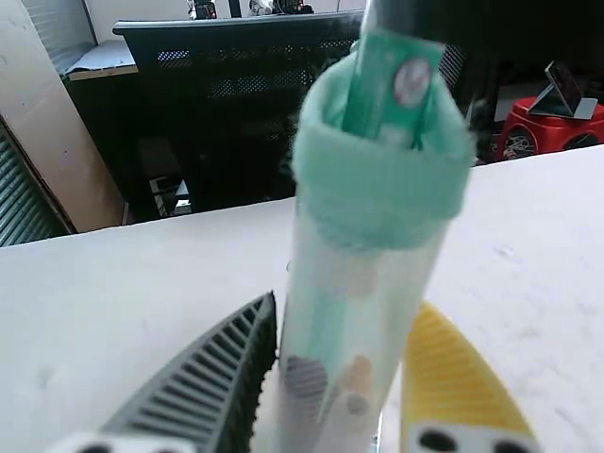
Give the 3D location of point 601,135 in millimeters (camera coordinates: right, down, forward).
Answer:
(1111, -343, 1583)

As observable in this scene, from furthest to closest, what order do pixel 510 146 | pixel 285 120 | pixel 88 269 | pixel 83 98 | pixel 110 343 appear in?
1. pixel 510 146
2. pixel 83 98
3. pixel 285 120
4. pixel 88 269
5. pixel 110 343

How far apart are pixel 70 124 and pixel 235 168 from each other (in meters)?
0.702

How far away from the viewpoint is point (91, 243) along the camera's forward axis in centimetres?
44.0

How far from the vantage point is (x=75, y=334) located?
0.334 m

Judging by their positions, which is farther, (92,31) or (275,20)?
(92,31)

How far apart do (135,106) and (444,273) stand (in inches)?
50.84

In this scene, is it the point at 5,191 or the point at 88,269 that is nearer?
the point at 88,269

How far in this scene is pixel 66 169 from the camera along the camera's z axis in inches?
38.48

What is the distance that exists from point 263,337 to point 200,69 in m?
0.432

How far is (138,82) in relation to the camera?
132.2 cm

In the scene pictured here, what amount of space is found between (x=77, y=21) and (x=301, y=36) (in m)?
1.255

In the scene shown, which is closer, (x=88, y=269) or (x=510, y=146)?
(x=88, y=269)

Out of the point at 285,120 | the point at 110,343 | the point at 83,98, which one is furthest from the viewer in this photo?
the point at 83,98

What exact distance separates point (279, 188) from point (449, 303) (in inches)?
13.82

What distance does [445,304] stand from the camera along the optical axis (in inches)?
12.94

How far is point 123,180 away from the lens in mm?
1328

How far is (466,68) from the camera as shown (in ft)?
1.851

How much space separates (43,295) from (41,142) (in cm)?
66.1

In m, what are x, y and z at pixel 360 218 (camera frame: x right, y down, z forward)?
(0.011, -0.002, 0.078)

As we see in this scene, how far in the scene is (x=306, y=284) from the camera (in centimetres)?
9.3

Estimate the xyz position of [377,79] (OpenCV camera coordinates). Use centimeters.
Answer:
(1.3, -2.6, 7.4)

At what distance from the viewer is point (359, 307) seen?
0.090 meters
